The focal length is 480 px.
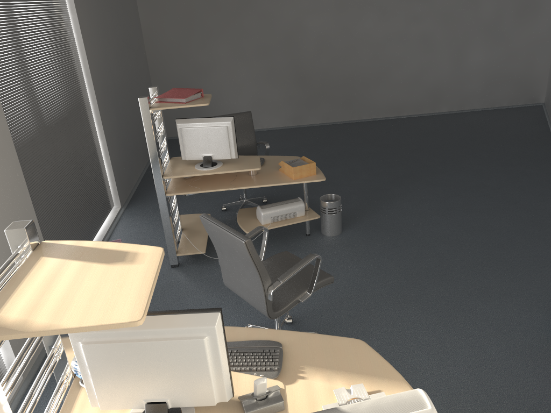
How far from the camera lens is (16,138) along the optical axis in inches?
138

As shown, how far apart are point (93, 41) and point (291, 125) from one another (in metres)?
4.08

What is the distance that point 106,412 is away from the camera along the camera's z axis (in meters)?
1.74

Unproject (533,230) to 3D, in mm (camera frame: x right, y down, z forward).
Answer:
(2443, 227, 4518)

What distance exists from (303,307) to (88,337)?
231 cm

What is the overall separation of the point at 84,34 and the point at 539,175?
5409mm

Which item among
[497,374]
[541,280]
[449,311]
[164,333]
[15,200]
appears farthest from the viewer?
[541,280]

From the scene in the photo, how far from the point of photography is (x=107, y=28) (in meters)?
5.85

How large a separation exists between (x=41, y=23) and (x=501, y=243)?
4.51m

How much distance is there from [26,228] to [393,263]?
10.4ft

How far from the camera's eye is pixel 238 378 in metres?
1.85

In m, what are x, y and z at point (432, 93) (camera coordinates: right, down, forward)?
(2.80, -2.02, 8.53)

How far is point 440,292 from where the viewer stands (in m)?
3.73

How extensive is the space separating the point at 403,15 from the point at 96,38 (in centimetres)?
508

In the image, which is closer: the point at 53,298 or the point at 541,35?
the point at 53,298

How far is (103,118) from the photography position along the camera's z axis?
5362mm

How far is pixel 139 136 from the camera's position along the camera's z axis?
6915mm

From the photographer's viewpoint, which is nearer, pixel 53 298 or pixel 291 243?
pixel 53 298

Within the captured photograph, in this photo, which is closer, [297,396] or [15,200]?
[297,396]

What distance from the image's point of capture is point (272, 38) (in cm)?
798

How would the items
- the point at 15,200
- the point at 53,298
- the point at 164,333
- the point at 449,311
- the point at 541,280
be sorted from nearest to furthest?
the point at 53,298 → the point at 164,333 → the point at 15,200 → the point at 449,311 → the point at 541,280

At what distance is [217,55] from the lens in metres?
8.03

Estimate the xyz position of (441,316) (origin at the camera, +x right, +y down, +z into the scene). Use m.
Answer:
(1.21, 0.80, 3.47)
